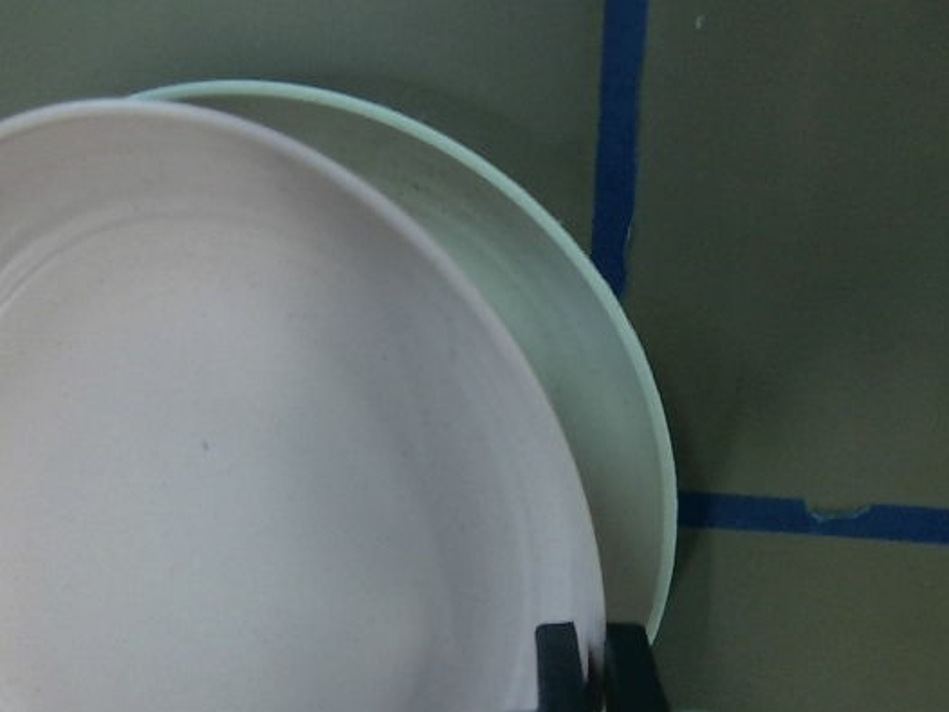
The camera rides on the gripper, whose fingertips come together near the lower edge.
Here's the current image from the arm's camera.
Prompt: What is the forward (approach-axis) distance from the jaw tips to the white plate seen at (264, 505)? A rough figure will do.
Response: 3 cm.

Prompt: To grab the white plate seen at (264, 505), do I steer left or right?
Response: I'm going with left.

